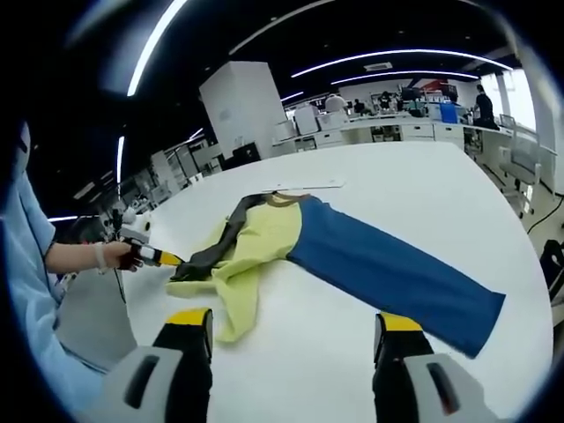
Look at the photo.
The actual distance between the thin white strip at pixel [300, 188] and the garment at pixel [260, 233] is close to 9.6 in.
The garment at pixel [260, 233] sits 15.1 in from the camera.
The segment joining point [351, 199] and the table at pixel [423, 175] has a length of 9.3 in.
